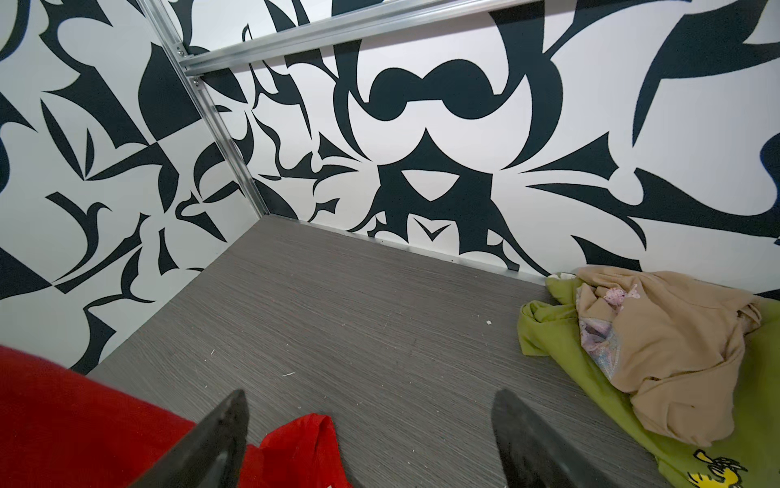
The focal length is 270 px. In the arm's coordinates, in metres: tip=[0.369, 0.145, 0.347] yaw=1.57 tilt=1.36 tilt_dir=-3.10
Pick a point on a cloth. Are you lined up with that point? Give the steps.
Cloth: at (545, 329)
Spot straight below the gripper: below the picture
Gap right in the picture ≈ 0.188 m
Gap up in the picture ≈ 0.178 m
Picture right, in the arm's axes = (cos(yaw), sin(yaw)) = (cos(1.57), sin(1.57)) = (0.001, 1.000)
Picture up, in the arm's axes = (-sin(yaw), cos(yaw)) = (-1.000, 0.001)
Move = gap right × picture right + gap up × picture up = 0.188 × (0.001, 1.000) + 0.178 × (-1.000, 0.001) = (-0.178, 0.188) m
New position = tip + move = (0.369, 0.145) + (-0.178, 0.188) = (0.191, 0.333) m
Length of the move = √((-0.178)² + 0.188²) = 0.259 m
Lined up (within 0.02 m)? 0.259 ≥ 0.02, so no
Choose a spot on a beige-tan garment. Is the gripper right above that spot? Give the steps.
Beige-tan garment: at (681, 327)
Spot straight below the gripper: below the picture
Gap right in the picture ≈ 0.318 m
Gap up in the picture ≈ 0.144 m
Picture right, in the arm's axes = (cos(yaw), sin(yaw)) = (cos(1.57), sin(1.57)) = (0.001, 1.000)
Picture up, in the arm's axes = (-sin(yaw), cos(yaw)) = (-1.000, 0.001)
Move = gap right × picture right + gap up × picture up = 0.318 × (0.001, 1.000) + 0.144 × (-1.000, 0.001) = (-0.144, 0.318) m
New position = tip + move = (0.369, 0.145) + (-0.144, 0.318) = (0.225, 0.463) m
Length of the move = √((-0.144)² + 0.318²) = 0.349 m
Lined up (within 0.02 m)? 0.349 ≥ 0.02, so no
